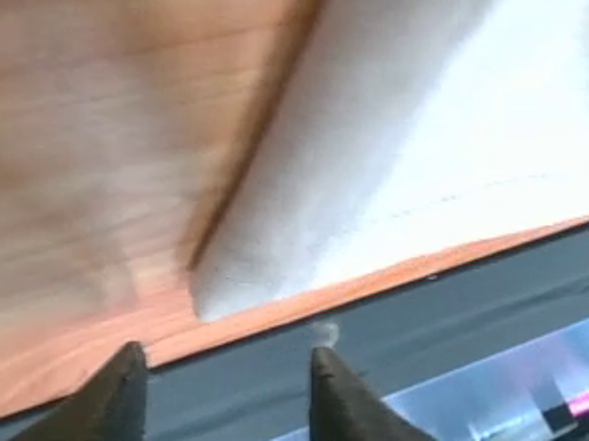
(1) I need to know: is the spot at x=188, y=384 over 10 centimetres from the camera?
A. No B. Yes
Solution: B
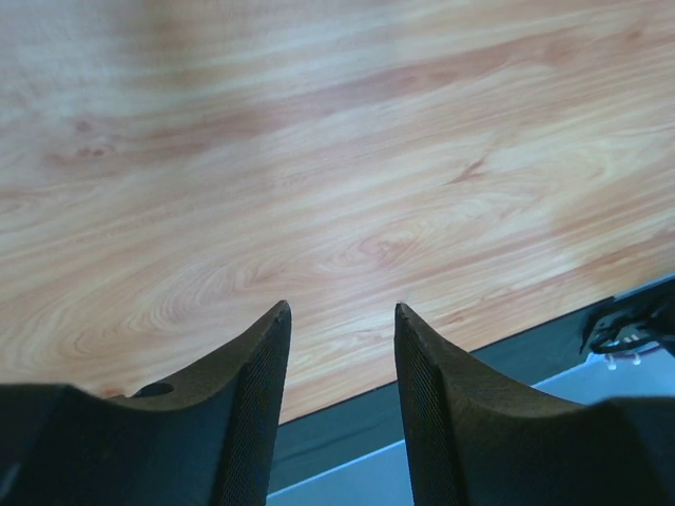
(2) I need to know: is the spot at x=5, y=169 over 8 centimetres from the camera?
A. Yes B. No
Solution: A
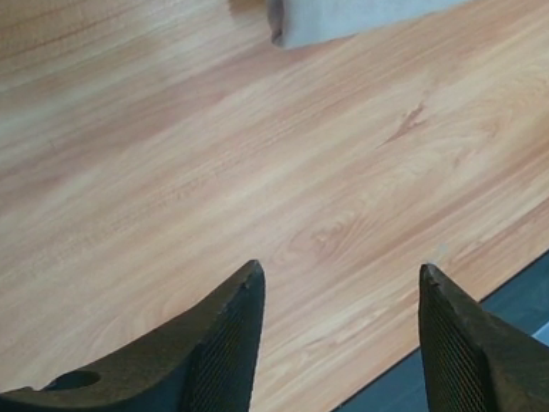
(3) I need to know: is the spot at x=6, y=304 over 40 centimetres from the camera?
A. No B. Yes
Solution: A
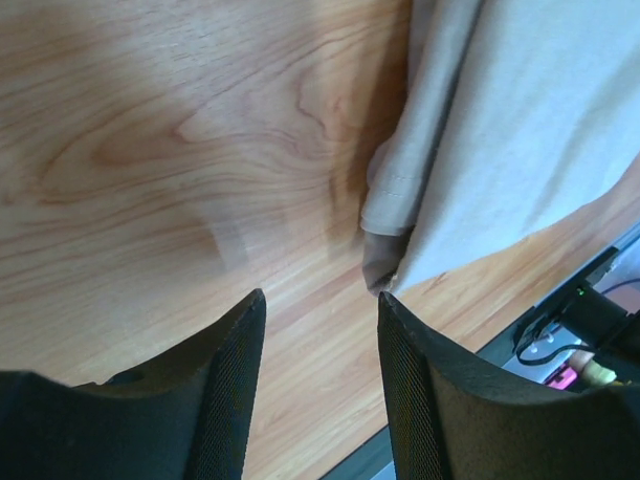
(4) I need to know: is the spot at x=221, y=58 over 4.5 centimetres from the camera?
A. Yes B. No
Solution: A
